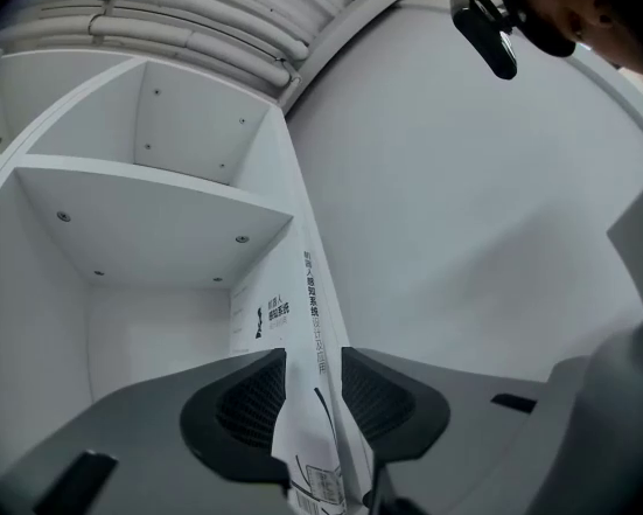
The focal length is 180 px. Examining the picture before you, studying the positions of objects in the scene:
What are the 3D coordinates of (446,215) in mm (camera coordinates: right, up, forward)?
(297, 101, 366)

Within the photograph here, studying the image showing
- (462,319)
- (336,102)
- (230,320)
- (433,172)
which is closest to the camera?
(230,320)

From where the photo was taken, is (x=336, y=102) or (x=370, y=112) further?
(x=336, y=102)

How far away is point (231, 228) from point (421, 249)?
41.4 cm

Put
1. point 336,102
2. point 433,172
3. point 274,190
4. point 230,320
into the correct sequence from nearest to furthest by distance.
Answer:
point 274,190
point 230,320
point 433,172
point 336,102

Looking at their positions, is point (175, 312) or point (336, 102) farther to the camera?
point (336, 102)

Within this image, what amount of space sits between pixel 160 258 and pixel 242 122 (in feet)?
1.025

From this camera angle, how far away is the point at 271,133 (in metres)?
0.259

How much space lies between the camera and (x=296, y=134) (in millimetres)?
868

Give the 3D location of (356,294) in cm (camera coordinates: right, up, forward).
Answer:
(10.7, -11.3, 52.3)

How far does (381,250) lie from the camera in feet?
1.580

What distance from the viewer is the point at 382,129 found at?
501 millimetres

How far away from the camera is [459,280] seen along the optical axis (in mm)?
335

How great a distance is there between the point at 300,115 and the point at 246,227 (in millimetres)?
1081

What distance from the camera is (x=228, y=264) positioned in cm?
21.5

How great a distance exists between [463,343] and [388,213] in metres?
0.379

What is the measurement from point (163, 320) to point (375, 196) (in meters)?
0.580

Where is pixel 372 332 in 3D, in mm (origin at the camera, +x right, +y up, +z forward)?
(146, -212, 467)

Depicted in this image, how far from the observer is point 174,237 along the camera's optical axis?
14.6 cm

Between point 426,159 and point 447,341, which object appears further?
point 426,159

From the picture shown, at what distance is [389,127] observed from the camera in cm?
48.3

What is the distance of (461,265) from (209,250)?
466mm

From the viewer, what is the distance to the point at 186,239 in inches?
6.03
